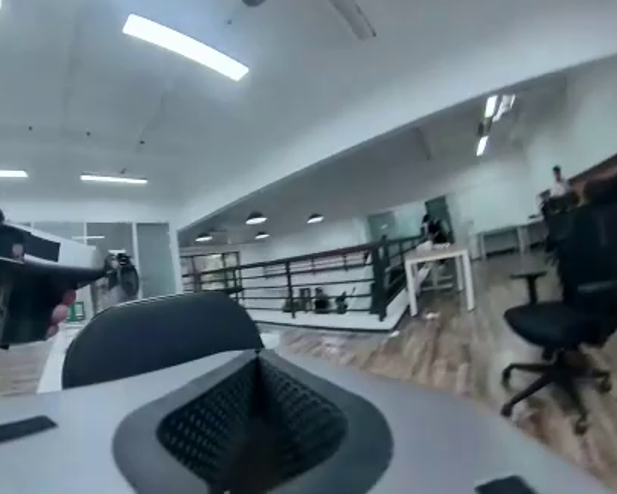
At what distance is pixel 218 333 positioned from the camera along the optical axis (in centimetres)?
47.0

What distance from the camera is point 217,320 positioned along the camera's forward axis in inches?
18.86

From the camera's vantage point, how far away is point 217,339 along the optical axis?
18.11 inches

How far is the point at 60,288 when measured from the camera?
12.4cm

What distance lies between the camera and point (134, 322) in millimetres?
341

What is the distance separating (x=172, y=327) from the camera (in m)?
0.397
